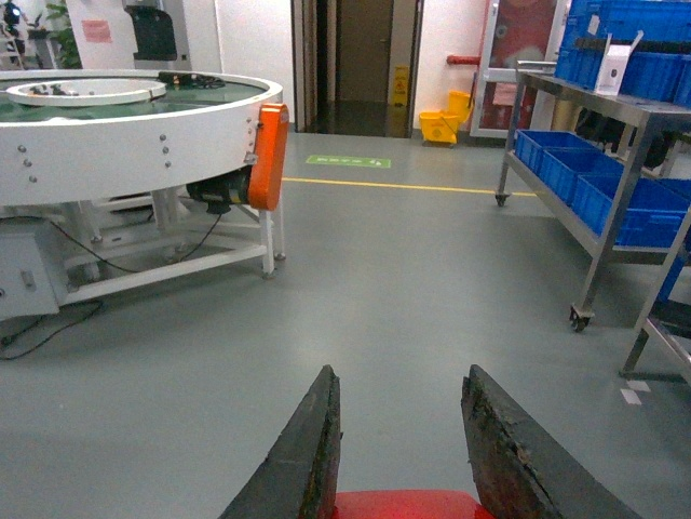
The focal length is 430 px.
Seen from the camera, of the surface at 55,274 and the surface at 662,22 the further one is the surface at 662,22.
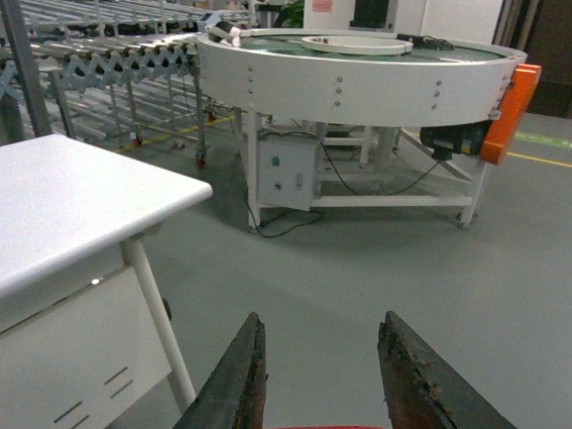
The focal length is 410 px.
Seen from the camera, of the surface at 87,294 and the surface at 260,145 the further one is the surface at 260,145.
